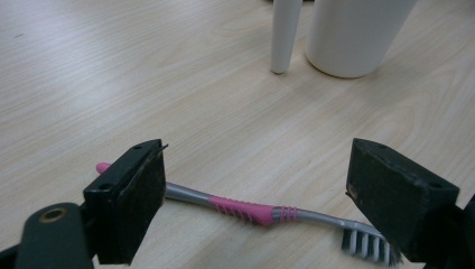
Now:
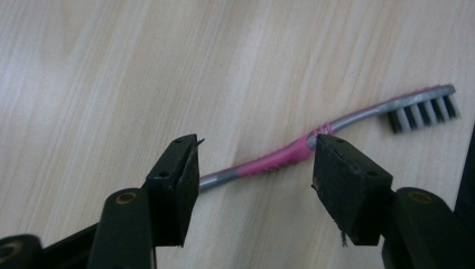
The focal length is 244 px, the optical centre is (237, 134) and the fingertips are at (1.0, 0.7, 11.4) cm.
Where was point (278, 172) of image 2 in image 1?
[237, 222]
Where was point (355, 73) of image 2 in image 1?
[337, 190]
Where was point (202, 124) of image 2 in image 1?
[207, 157]
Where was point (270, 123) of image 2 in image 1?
[256, 186]
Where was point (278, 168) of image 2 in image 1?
[240, 217]
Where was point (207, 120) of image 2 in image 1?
[213, 156]
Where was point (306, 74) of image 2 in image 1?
[301, 170]
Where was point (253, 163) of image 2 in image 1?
[225, 200]
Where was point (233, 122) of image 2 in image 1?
[230, 169]
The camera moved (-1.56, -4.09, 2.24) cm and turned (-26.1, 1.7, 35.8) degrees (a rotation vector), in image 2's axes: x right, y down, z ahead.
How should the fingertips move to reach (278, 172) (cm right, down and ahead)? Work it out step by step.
Match in image 1: (237, 222)
Lens distortion: small
Without the rotation = (237, 222) rotated by (26.1, -1.7, -35.8) degrees = (246, 101)
Shift in y = 101 - 172 = -71 px
Pixels from centre = 101 - 134 = -33 px
Depth = (focal length × move down - pixels from centre × move ahead) / shift = (244 × (-4.09) - (-33) × 2.24) / (-71) = (-997.96 - (-73.92)) / (-71) = -924.04 / (-71) = 13.0 cm
Right of the camera = (x - centre x) × depth / focal length = (278 - 237) × 13.0 / 244 = 2.2 cm
Down from the camera = (y - centre y) × depth / focal length = (172 - 134) × 13.0 / 244 = 2.0 cm
From the fingertips = (right, down, depth) - fingertips = (2.2, 2.0, 13.0) - (1.0, 0.7, 11.4) = (1.2, 1.3, 1.6) cm
Between the fingers? maybe
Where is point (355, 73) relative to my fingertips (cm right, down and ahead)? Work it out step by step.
Match in image 1: (337, 190)
Lens distortion: small
Without the rotation = (337, 190) rotated by (26.1, -1.7, -35.8) degrees = (314, 13)
Shift in y = 13 - 73 = -60 px
Pixels from centre = 13 - 134 = -121 px
Depth = (focal length × move down - pixels from centre × move ahead) / shift = (244 × (-4.09) - (-121) × 2.24) / (-60) = (-997.96 - (-271.04)) / (-60) = -726.92 / (-60) = 12.1 cm
Right of the camera = (x - centre x) × depth / focal length = (355 - 237) × 12.1 / 244 = 5.9 cm
Down from the camera = (y - centre y) × depth / focal length = (73 - 134) × 12.1 / 244 = -3.0 cm
From the fingertips = (right, down, depth) - fingertips = (5.9, -3.0, 12.1) - (1.0, 0.7, 11.4) = (4.9, -3.7, 0.7) cm
Between the fingers? no
